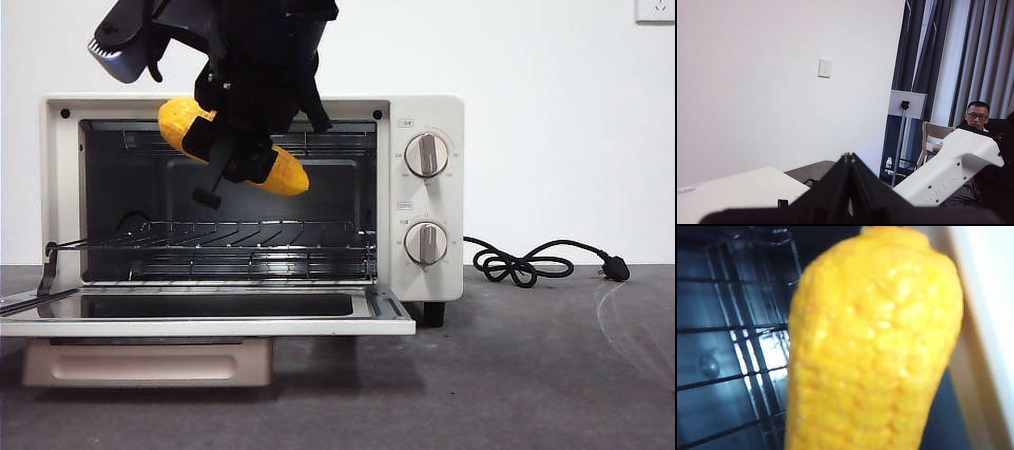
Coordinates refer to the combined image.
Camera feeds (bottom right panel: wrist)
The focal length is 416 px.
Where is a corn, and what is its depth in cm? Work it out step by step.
Pixel: (864, 423)
Edge pixels: (786, 418), (925, 424)
Apparent size = sqrt((925 - 786)**2 + (424 - 418)**2) = 139 px
True size ~ 3.1 cm
Depth = focal length * true size / apparent size = 416 * 3.1 / 139 = 9.3 cm
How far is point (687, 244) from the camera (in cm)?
26.2
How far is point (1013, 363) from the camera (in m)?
0.106
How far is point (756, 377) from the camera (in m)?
0.288
